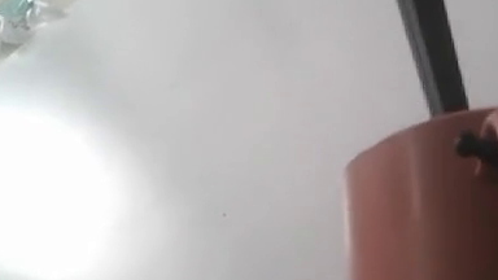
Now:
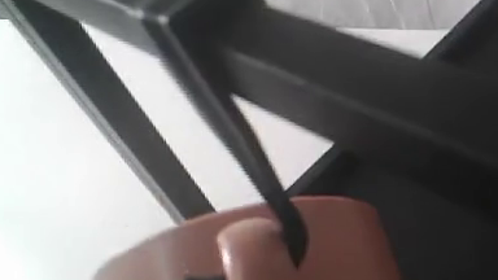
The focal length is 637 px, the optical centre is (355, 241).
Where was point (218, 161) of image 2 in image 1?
[404, 100]
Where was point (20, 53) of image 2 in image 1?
out of view
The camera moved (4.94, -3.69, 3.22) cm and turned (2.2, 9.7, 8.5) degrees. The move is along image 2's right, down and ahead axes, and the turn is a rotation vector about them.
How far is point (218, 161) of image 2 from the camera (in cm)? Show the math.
Same point in image 1: (404, 100)
Lens distortion: small
Without the rotation = (404, 100) rotated by (-2.2, -9.7, -8.5) degrees = (277, 127)
Parallax in x = 277 − 218 = 59 px
Pixels from centre = 277 − 355 = -78 px
Depth = (focal length × move right − pixels from centre × move ahead) / parallax = (637 × 4.94 − (-78) × 3.22) / 59 = (3146.78 − (-251.16)) / 59 = 3397.94 / 59 = 57.6 cm
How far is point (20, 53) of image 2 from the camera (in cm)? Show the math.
Same point in image 1: out of view, so can't triangulate
Estimated depth ≈ 84.0 cm
